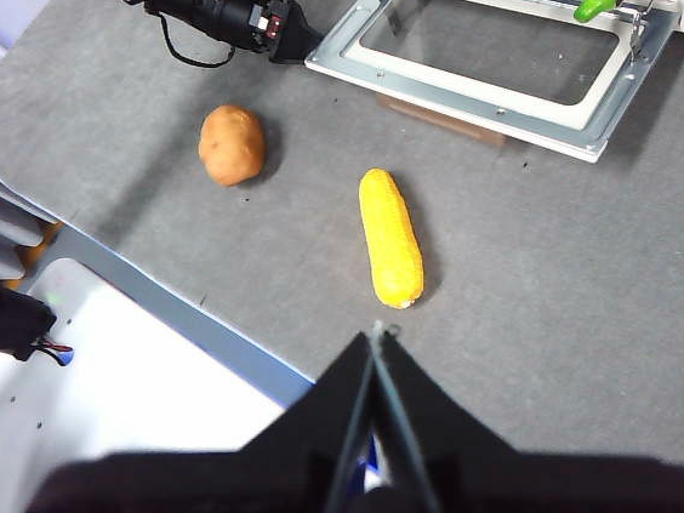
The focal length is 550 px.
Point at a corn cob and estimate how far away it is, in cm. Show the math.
Position in the image: (394, 252)
Edges: (368, 241), (412, 234)
Apparent size = sqrt((412 - 368)^2 + (241 - 234)^2) = 45 px
Real size ≈ 3.8 cm
Depth = focal length * real size / apparent size = 550 * 3.8 / 45 = 46.4 cm
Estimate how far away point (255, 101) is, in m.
0.623
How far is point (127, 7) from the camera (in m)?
0.766
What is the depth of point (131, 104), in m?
0.684
